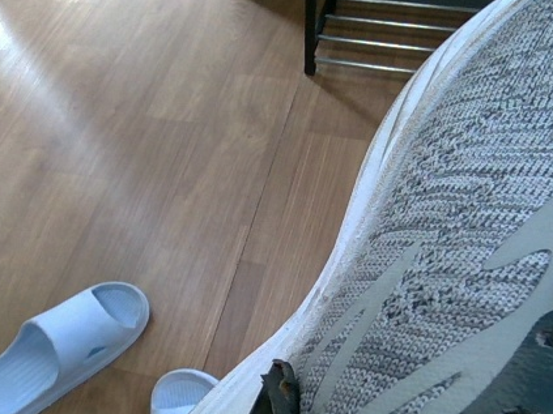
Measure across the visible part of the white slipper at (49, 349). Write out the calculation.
Real size ≈ 9.5 cm
Edge pixels: (29, 320), (75, 387)
Size in pixels = √((75 − 29)² + (387 − 320)²) = 81 px
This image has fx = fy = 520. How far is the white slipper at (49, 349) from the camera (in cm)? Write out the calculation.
Depth = focal length × real size / size in pixels = 520 × 9.5 / 81 = 61.0 cm
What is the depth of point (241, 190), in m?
0.753
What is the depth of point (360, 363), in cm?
8.4
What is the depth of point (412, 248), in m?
0.097
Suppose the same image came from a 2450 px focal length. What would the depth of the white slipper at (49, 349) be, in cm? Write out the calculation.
Depth = focal length × real size / size in pixels = 2450 × 9.5 / 81 = 287.3 cm
